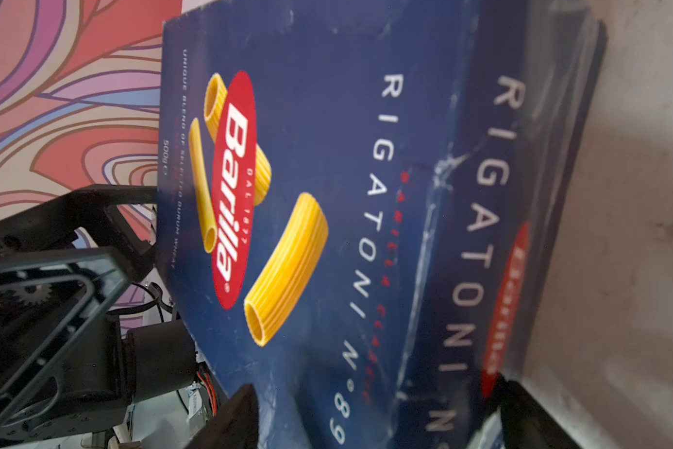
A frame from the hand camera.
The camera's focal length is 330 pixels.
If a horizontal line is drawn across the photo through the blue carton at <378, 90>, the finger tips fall below it.
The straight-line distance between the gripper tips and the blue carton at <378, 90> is 79 mm.
